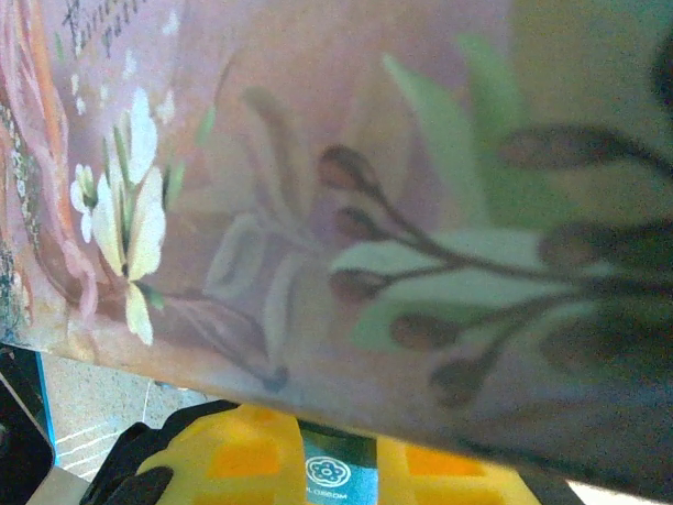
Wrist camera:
### Would you say point column 35, row 154 is behind point column 498, row 204, depth-wise, from the camera's view?
Yes

### Does the camera see point column 69, row 340 from a shorter distance than point column 48, row 413?
Yes

### What depth would a depth sensor at the camera report for point column 265, row 459? Round it.
The depth of point column 265, row 459 is 7 cm.

### What is the depth value of point column 395, row 241? Round it.
The image puts point column 395, row 241 at a depth of 4 cm.

### point column 383, row 479 further than 10 cm from cam
No

